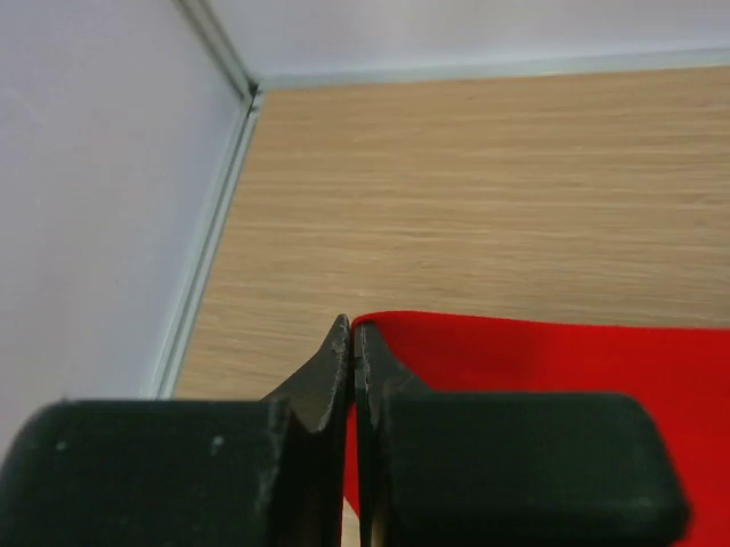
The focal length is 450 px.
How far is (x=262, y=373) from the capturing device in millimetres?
440

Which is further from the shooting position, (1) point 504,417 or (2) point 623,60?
(2) point 623,60

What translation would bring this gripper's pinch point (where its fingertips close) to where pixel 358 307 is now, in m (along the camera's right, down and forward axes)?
(-0.004, 0.012, 0.295)

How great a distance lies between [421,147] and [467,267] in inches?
6.15

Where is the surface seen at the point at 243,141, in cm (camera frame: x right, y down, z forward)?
(-16.3, -17.8, 59.3)

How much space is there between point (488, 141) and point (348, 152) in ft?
0.52

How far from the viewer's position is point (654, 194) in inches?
16.51

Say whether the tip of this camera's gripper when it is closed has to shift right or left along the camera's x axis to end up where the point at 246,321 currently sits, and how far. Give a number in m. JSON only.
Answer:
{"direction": "left", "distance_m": 0.121}

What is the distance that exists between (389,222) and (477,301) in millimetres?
125

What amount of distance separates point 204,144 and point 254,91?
0.12 m

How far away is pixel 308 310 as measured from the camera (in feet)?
1.49

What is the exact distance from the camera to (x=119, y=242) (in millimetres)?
458

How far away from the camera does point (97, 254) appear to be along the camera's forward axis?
434mm

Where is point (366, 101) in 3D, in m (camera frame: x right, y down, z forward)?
(0.001, -0.214, 0.549)

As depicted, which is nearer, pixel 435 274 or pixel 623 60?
pixel 435 274

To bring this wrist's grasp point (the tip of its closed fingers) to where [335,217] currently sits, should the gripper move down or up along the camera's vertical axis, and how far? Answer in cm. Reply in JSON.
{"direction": "up", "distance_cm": 8.3}

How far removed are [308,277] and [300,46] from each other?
31.9 centimetres

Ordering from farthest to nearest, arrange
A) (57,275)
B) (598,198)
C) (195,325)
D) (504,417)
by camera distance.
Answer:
(195,325) > (598,198) > (57,275) > (504,417)

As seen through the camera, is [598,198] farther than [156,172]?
No

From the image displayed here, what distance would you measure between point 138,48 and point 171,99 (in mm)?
62

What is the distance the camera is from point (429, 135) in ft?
1.66

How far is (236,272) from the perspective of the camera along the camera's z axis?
493 mm

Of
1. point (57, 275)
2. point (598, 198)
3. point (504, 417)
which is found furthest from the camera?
point (598, 198)

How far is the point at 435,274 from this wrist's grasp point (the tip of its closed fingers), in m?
0.30

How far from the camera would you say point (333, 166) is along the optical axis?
20.49 inches

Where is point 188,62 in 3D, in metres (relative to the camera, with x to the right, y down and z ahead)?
(-0.214, -0.258, 0.535)

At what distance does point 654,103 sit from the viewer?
0.46 metres
